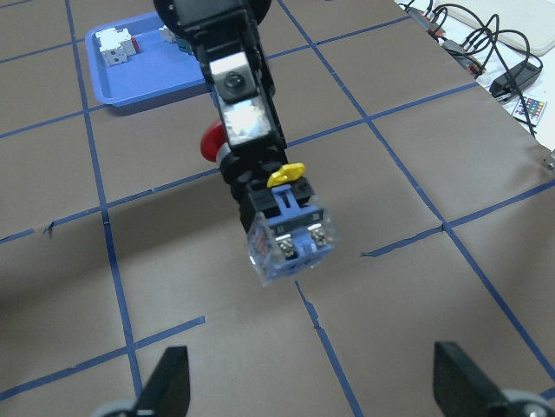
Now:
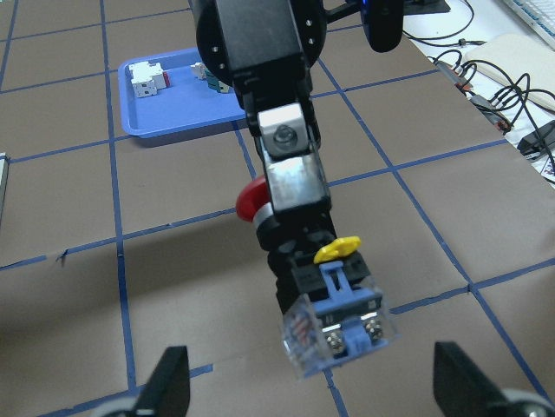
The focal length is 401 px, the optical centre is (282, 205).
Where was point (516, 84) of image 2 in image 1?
[486, 26]
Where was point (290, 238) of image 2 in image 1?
moved
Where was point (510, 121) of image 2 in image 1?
[481, 64]
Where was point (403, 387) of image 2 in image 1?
[383, 321]
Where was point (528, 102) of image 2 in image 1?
[498, 44]
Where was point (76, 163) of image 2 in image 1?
[53, 137]
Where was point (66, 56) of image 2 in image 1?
[30, 28]
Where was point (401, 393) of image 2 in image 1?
[381, 327]
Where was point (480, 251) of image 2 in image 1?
[453, 192]
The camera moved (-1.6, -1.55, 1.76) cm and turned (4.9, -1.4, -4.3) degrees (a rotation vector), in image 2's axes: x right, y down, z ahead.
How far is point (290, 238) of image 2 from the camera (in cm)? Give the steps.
In image 1: it moved, so can't triangulate
Depth by eye ≈ 28.9 cm
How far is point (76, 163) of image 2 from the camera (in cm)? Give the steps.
In image 1: (53, 137)
Lens distortion: small
Without the rotation = (53, 137) rotated by (-4.9, 1.4, 4.3) degrees = (73, 156)
Parallax in y = 156 − 163 = -7 px, too small to triangulate
Depth by eye ≈ 74.3 cm
